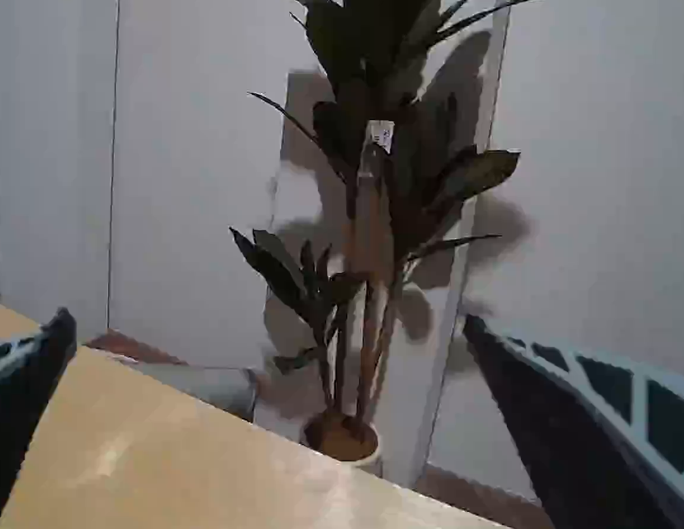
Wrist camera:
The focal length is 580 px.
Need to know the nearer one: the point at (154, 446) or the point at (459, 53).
The point at (154, 446).
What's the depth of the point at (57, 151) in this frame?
1.86 m.
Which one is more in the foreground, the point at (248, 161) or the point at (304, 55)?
The point at (304, 55).
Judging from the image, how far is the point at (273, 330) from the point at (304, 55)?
0.80 m.
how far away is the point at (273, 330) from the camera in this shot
1.72 m.
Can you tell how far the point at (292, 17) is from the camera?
1.58 m.
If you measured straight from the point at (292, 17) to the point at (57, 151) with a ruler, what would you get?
0.96 m.
